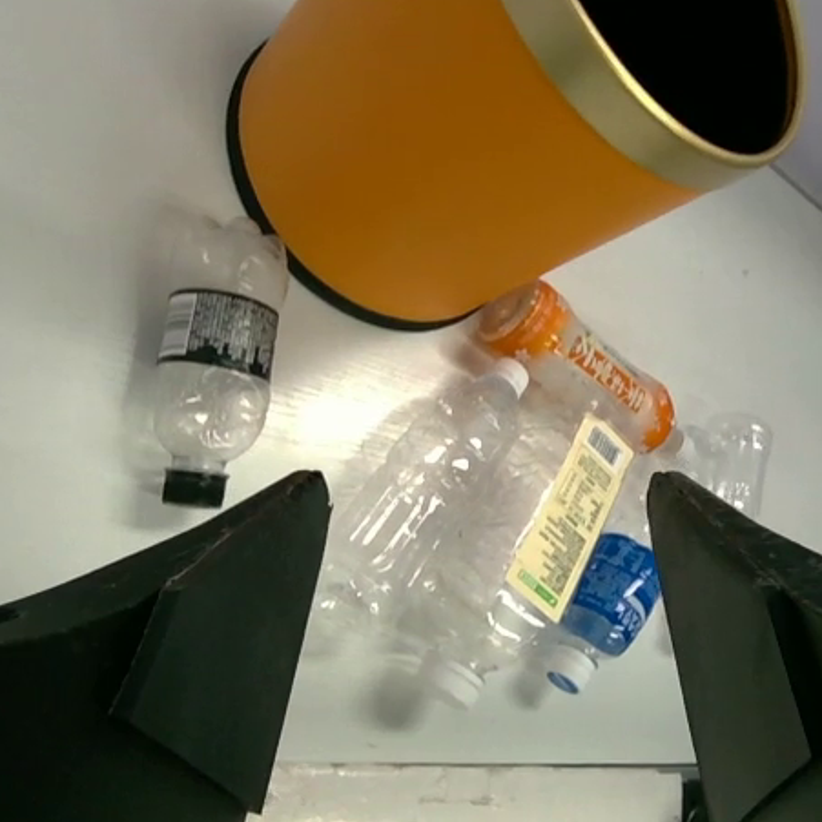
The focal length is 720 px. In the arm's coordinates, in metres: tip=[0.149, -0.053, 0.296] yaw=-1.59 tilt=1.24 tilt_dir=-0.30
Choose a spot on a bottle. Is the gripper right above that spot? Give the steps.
Bottle: pixel (230, 277)
Spot straight below the gripper: (148, 547)
Offset right in the picture: about 0.014 m
Offset up in the picture: about 0.140 m
Picture right, in the arm's axes = (cos(yaw), sin(yaw)) = (cos(-1.59), sin(-1.59)) = (-0.019, -1.000)
Picture up, in the arm's axes = (-sin(yaw), cos(yaw)) = (1.000, -0.019)
Move = offset right * picture right + offset up * picture up = 0.014 * (-0.019, -1.000) + 0.140 * (1.000, -0.019) = (0.140, -0.017) m
Target = tip + move = (0.149, -0.053) + (0.140, -0.017) = (0.289, -0.070) m
Length of the move = sqrt(0.140^2 + (-0.017)^2) = 0.141 m
Lined up (within 0.02 m)? 0.141 >= 0.02, so no
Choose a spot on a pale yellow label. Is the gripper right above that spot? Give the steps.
Pale yellow label: pixel (554, 551)
Spot straight below the gripper: (148, 547)
Offset right in the picture: about 0.219 m
Offset up in the picture: about 0.001 m
Picture right, in the arm's axes = (cos(yaw), sin(yaw)) = (cos(-1.59), sin(-1.59)) = (-0.019, -1.000)
Picture up, in the arm's axes = (-sin(yaw), cos(yaw)) = (1.000, -0.019)
Move = offset right * picture right + offset up * picture up = 0.219 * (-0.019, -1.000) + 0.001 * (1.000, -0.019) = (-0.003, -0.219) m
Target = tip + move = (0.149, -0.053) + (-0.003, -0.219) = (0.146, -0.272) m
Length of the move = sqrt((-0.003)^2 + (-0.219)^2) = 0.219 m
Lined up (within 0.02 m)? 0.219 >= 0.02, so no
